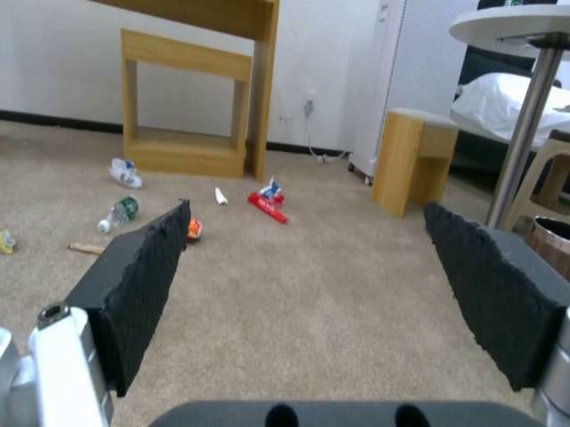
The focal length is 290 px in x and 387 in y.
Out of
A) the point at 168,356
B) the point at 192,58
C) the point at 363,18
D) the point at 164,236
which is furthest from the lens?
the point at 363,18

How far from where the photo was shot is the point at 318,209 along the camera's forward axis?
140.0cm

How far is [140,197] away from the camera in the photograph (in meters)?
1.143

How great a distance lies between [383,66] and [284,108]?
73.8cm

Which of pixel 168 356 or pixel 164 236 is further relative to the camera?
pixel 168 356

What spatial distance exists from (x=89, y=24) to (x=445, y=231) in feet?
7.004

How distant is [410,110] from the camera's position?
5.096 feet

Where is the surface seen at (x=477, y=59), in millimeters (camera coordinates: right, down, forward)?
(1690, -1023, 2505)

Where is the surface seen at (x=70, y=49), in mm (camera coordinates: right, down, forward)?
(-1270, -719, 1654)

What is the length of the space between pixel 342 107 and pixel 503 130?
3.870 ft

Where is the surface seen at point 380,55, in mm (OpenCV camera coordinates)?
(588, -740, 1776)

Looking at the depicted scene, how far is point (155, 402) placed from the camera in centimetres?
51.4

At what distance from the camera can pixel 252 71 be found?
168.3 cm

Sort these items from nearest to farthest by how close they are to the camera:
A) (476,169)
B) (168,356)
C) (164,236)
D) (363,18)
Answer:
(164,236)
(168,356)
(363,18)
(476,169)

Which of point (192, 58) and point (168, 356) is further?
point (192, 58)

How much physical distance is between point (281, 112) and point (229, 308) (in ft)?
5.241

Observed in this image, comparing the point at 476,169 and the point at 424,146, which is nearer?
the point at 424,146

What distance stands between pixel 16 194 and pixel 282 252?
959mm

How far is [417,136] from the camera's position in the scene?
140.7 centimetres

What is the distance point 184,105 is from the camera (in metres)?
1.910

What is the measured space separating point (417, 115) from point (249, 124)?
3.036 feet

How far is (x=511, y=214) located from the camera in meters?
1.637

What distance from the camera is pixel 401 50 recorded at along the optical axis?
5.462ft
